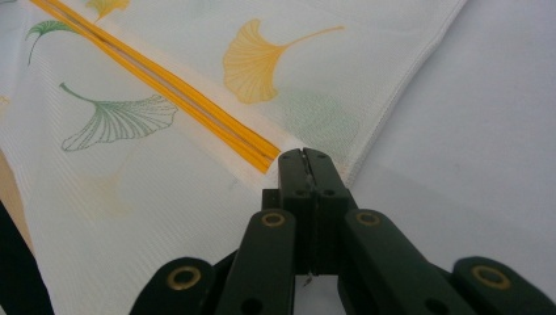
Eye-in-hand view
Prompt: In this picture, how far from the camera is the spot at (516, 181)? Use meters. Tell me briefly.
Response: 0.091 m, roughly.

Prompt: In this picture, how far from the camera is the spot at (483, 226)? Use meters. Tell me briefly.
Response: 0.084 m, roughly.

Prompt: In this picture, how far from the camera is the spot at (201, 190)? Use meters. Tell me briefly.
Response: 0.111 m, roughly.

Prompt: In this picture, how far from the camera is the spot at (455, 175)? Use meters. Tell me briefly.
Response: 0.097 m, roughly.

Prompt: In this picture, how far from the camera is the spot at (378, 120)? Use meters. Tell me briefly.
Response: 0.095 m, roughly.

